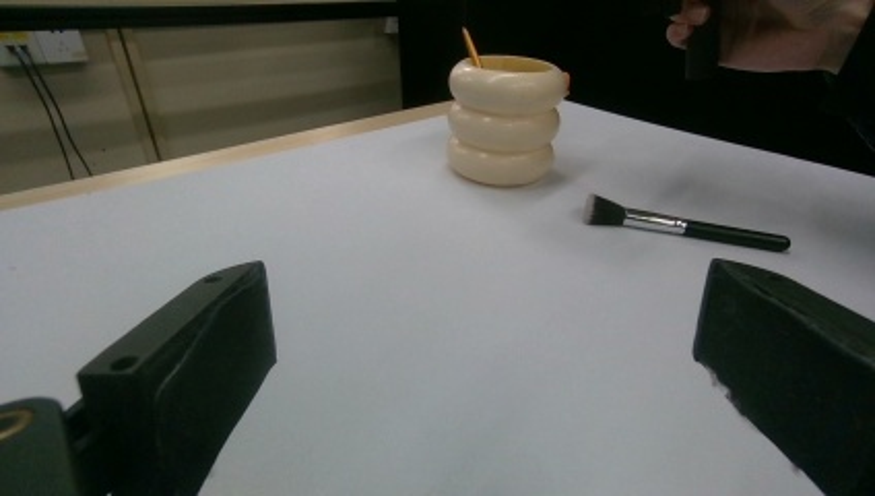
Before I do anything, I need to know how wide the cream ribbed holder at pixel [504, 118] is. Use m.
About 0.096m
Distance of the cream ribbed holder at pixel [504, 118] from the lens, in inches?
About 14.8in
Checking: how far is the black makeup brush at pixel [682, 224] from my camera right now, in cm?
About 34.4cm
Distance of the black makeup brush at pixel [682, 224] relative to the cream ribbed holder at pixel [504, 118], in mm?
About 163mm
